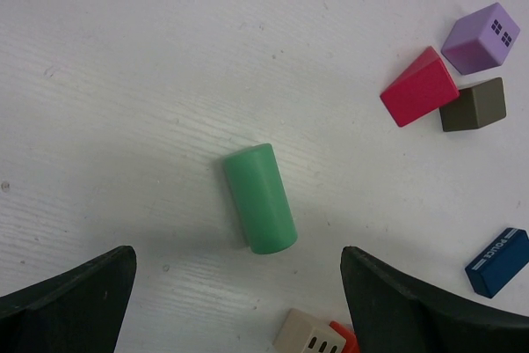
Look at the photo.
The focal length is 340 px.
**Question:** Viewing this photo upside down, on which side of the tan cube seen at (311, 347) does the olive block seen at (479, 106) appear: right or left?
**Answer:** left

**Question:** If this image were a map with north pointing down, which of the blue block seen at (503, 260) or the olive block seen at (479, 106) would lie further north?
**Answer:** the blue block

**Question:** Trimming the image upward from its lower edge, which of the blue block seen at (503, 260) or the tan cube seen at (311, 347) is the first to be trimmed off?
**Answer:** the tan cube

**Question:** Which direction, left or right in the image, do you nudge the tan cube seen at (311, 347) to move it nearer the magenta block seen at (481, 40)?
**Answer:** right

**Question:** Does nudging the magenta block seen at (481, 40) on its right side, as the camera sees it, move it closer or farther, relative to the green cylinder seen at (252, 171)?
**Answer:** closer

